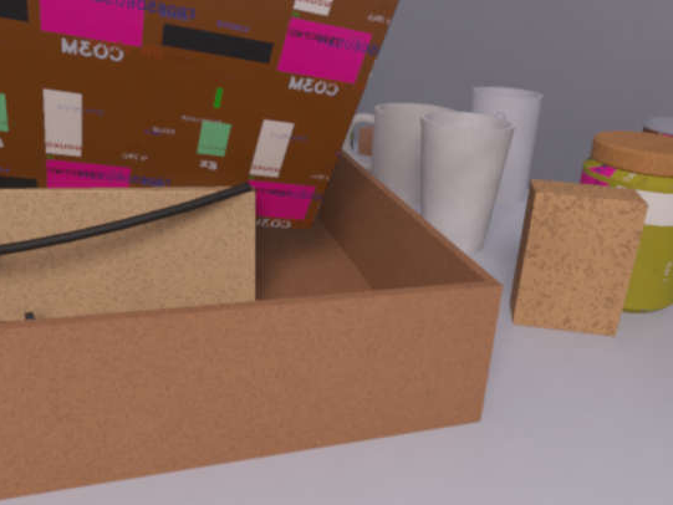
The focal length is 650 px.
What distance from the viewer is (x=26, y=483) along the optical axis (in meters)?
0.26

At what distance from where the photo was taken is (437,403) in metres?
0.30

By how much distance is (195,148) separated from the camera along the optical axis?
359mm

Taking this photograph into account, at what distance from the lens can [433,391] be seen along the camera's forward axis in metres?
0.30

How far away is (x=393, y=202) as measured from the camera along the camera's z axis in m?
0.40

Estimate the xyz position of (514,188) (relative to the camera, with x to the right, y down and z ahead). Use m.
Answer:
(0.181, -0.065, 0.654)

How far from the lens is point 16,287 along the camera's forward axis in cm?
37.8

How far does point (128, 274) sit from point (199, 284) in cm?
4.0

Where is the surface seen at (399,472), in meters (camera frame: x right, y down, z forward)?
(0.028, 0.097, 0.282)

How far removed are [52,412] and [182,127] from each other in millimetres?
160

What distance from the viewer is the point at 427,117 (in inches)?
20.53

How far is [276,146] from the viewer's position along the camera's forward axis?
367 millimetres

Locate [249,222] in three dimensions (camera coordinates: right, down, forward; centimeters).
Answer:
(-5.1, -1.8, 38.5)

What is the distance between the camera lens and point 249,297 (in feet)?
1.32
